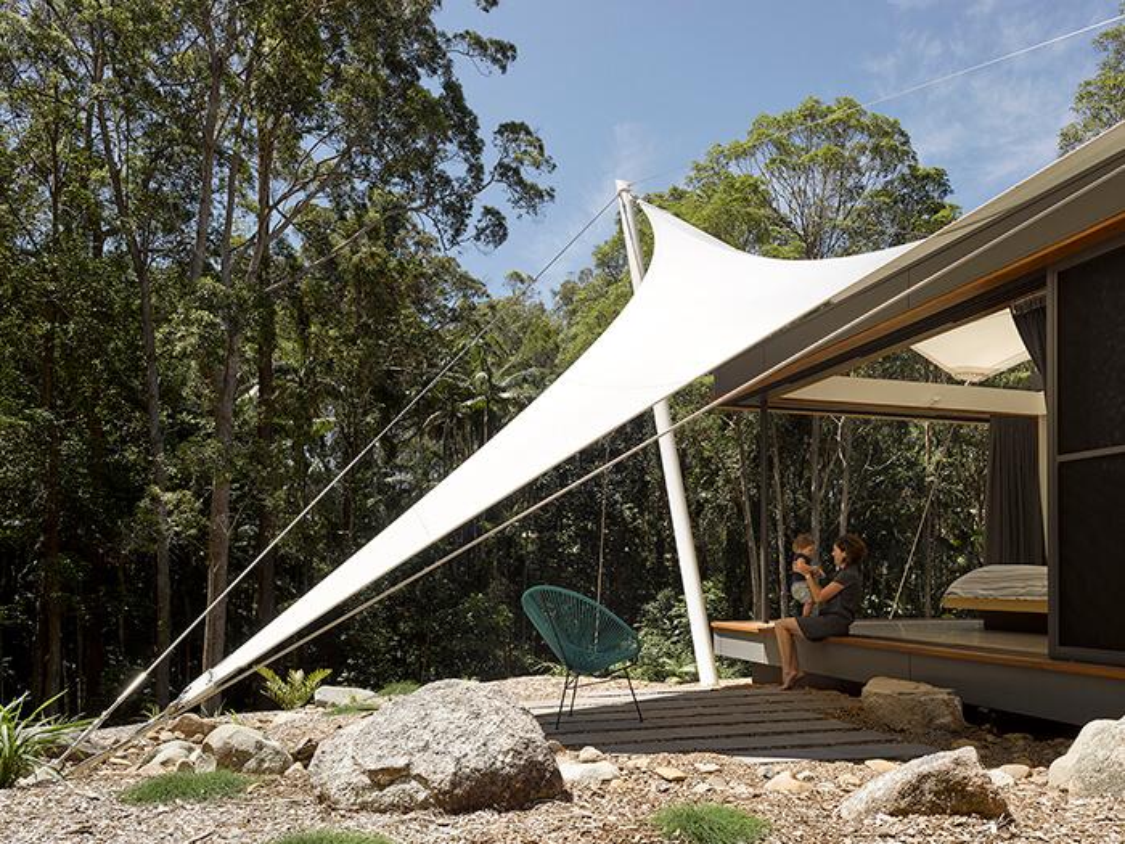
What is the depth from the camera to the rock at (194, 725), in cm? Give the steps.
Edge pixels: (173, 720), (209, 733)
True size across the line of sight ≈ 17.5 cm
Size in pixels = sqrt((209 - 173)^2 + (733 - 720)^2) = 38 px
Focal length ≈ 1030 px
Distance from the camera = focal length * true size / size in pixels = 1030 * 17.5 / 38 = 474.3 cm
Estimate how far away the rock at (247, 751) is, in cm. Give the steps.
Edge pixels: (201, 746), (292, 760)
True size across the line of sight ≈ 33.3 cm
Size in pixels = sqrt((292 - 201)^2 + (760 - 746)^2) = 92 px
Distance from the camera = focal length * true size / size in pixels = 1030 * 33.3 / 92 = 372.8 cm
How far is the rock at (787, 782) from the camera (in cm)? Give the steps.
Edge pixels: (765, 784), (811, 788)
True size across the line of sight ≈ 15.2 cm
Size in pixels = sqrt((811 - 765)^2 + (788 - 784)^2) = 46 px
Distance from the camera = focal length * true size / size in pixels = 1030 * 15.2 / 46 = 340.3 cm
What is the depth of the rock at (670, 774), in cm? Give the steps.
Edge pixels: (654, 769), (686, 779)
True size across the line of sight ≈ 11.7 cm
Size in pixels = sqrt((686 - 654)^2 + (779 - 769)^2) = 34 px
Distance from the camera = focal length * true size / size in pixels = 1030 * 11.7 / 34 = 354.4 cm
